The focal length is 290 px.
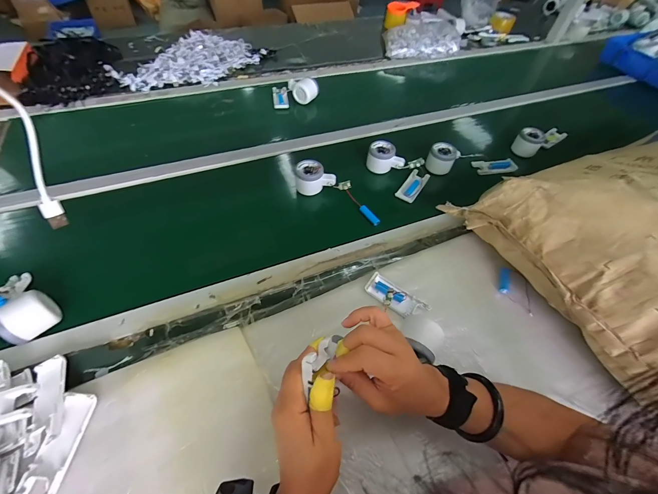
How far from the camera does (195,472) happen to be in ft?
1.121

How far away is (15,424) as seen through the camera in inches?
13.90

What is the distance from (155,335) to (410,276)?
0.411m

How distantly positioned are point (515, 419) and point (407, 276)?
23.7 cm

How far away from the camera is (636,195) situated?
392 millimetres

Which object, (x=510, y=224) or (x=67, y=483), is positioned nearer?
(x=67, y=483)

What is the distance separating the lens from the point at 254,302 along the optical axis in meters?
0.474

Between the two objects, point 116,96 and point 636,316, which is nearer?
point 636,316

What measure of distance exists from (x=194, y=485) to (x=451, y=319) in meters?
0.407

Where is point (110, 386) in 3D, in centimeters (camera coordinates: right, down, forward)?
(-28.7, 18.3, 38.5)

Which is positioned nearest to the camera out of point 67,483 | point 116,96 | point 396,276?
point 67,483

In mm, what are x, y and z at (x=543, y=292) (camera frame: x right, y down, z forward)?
(333, 70, 456)

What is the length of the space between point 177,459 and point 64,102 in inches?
36.04

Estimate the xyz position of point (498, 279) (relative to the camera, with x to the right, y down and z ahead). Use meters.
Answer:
(0.297, 0.057, 0.516)

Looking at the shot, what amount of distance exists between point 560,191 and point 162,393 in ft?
1.964

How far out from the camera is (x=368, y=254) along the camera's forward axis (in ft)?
1.744

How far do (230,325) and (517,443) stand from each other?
38.8 cm

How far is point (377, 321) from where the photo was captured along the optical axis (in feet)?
1.034

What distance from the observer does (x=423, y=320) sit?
42.2cm

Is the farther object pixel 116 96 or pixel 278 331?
pixel 116 96

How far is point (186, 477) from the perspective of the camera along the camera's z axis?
0.337 metres

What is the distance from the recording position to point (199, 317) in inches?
17.84

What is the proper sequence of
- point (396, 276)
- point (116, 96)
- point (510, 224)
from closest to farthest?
1. point (510, 224)
2. point (396, 276)
3. point (116, 96)
